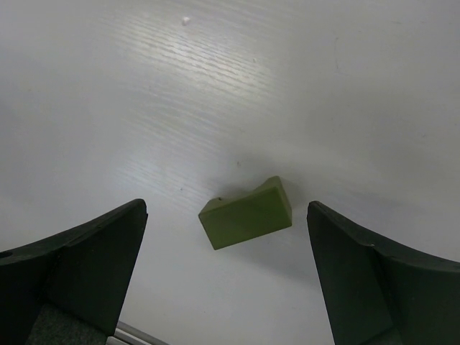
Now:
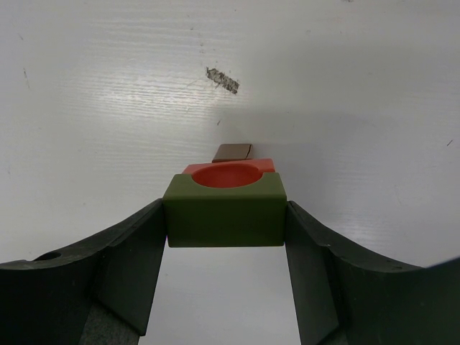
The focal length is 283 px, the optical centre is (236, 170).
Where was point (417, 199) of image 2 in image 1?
[360, 66]
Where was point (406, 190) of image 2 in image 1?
[347, 46]
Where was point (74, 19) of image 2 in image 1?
out of view
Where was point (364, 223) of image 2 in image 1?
[278, 82]
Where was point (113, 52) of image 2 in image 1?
out of view
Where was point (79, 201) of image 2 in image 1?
out of view
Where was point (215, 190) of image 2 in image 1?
moved
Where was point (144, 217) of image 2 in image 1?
on the gripper
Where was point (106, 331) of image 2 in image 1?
on the gripper
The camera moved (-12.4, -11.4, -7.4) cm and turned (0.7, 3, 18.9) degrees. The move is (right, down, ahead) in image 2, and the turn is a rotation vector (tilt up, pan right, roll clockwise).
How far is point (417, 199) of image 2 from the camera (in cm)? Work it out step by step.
Same point in image 1: (360, 66)
Lens distortion: small
Without the rotation = (360, 66) rotated by (-0.7, -3, -18.9) degrees = (304, 40)
Shift in y = 40 − 199 = -159 px
Pixels from centre = 40 − 170 = -130 px
Depth = (focal length × move down − pixels from centre × move ahead) / shift = (283 × (-11.4) − (-130) × (-7.4)) / (-159) = (-3226.2 − 962) / (-159) = -4188.2 / (-159) = 26.3 cm
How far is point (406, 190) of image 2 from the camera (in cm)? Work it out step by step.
Same point in image 1: (347, 46)
Lens distortion: small
Without the rotation = (347, 46) rotated by (-0.7, -3, -18.9) degrees = (286, 26)
Shift in y = 26 − 190 = -164 px
Pixels from centre = 26 − 170 = -144 px
Depth = (focal length × move down − pixels from centre × move ahead) / shift = (283 × (-11.4) − (-144) × (-7.4)) / (-164) = (-3226.2 − 1065.6) / (-164) = -4291.8 / (-164) = 26.2 cm
